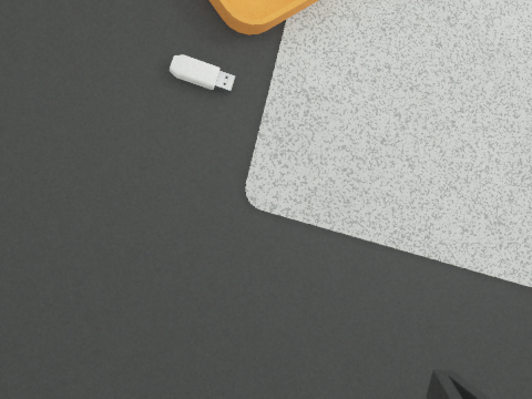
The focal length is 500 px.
Between the surface at x=159, y=96 and the surface at x=181, y=331, the end effector is closest to the surface at x=181, y=331.
